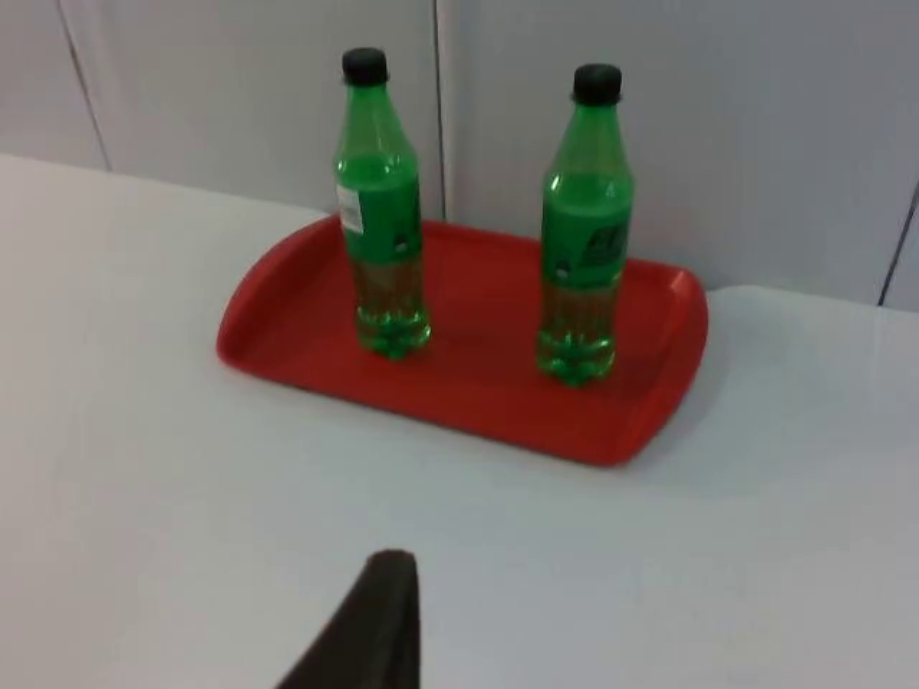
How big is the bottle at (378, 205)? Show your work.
Actual size ≈ 23.6 cm
Edge pixels: (366, 47), (390, 356)
Size in the image = √((390 − 366)² + (356 − 47)²) = 310 px
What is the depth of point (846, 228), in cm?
71.9
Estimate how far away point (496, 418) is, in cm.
65.4
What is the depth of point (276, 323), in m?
0.74
